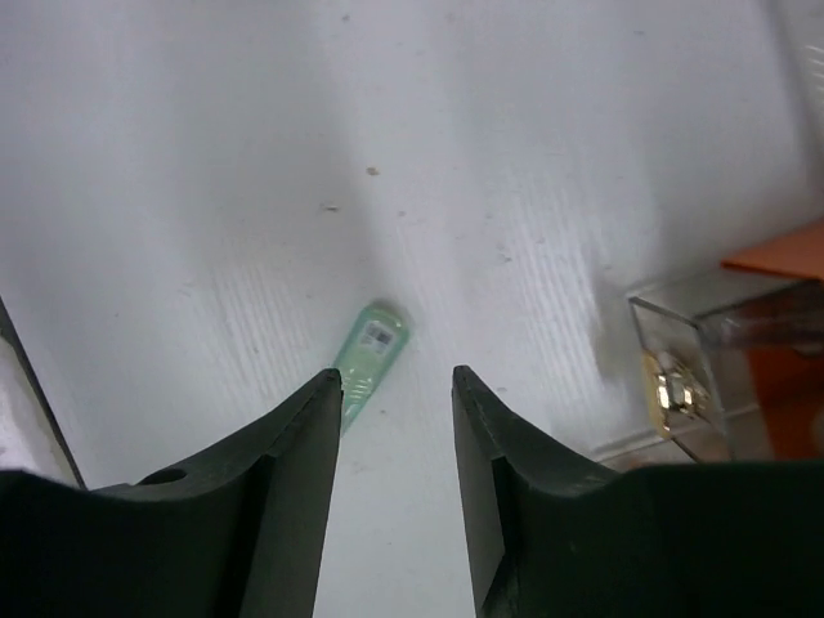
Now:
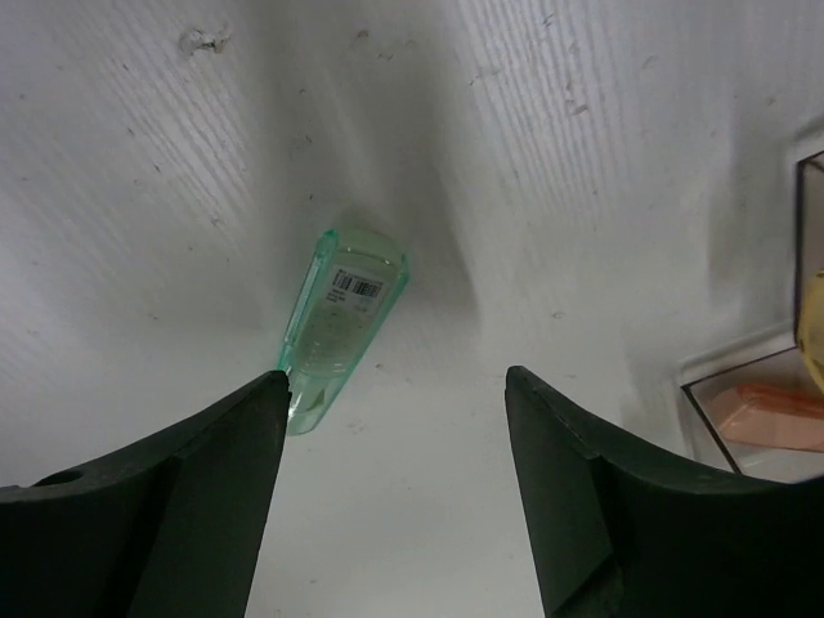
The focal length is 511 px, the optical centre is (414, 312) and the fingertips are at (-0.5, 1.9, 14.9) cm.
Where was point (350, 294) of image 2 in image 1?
[374, 340]
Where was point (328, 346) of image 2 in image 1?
[358, 376]
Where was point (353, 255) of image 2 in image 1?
[379, 316]
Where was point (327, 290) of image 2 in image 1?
[362, 336]
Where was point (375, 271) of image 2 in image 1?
[389, 326]
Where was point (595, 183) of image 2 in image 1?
[519, 302]
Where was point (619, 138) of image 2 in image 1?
[529, 278]
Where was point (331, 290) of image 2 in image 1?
[364, 336]
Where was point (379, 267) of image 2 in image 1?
[392, 325]
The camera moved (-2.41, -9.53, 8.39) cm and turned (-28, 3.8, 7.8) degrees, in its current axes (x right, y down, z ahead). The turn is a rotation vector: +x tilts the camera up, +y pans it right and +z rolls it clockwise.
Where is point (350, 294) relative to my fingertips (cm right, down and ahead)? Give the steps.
Same point in image 1: (374, 340)
Lens distortion: small
Without the rotation = (374, 340) rotated by (28, -3.8, -7.8) degrees = (320, 84)
Shift in y = 84 - 294 = -210 px
Pixels from centre = 84 - 312 = -228 px
Depth = (focal length * move down - pixels from centre * move ahead) / shift = (511 * (-9.53) - (-228) * 8.39) / (-210) = (-4869.83 - (-1912.92)) / (-210) = -2956.91 / (-210) = 14.1 cm
Right of the camera = (x - centre x) * depth / focal length = (350 - 414) * 14.1 / 511 = -1.8 cm
Down from the camera = (y - centre y) * depth / focal length = (294 - 312) * 14.1 / 511 = -0.5 cm
From the fingertips = (right, down, depth) - fingertips = (-1.8, -0.5, 14.1) - (-0.5, 1.9, 14.9) = (-1.3, -2.4, -0.8) cm
Would closing now pinch that exact spot? no
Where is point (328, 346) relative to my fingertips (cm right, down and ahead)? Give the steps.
Same point in image 1: (358, 376)
Lens distortion: small
Without the rotation = (358, 376) rotated by (28, -3.8, -7.8) degrees = (310, 128)
Shift in y = 128 - 346 = -218 px
Pixels from centre = 128 - 312 = -184 px
Depth = (focal length * move down - pixels from centre * move ahead) / shift = (511 * (-9.53) - (-184) * 8.39) / (-218) = (-4869.83 - (-1543.76)) / (-218) = -3326.07 / (-218) = 15.3 cm
Right of the camera = (x - centre x) * depth / focal length = (328 - 414) * 15.3 / 511 = -2.6 cm
Down from the camera = (y - centre y) * depth / focal length = (346 - 312) * 15.3 / 511 = 1.0 cm
From the fingertips = (right, down, depth) - fingertips = (-2.6, 1.0, 15.3) - (-0.5, 1.9, 14.9) = (-2.1, -0.9, 0.4) cm
Would closing now pinch that exact spot? maybe
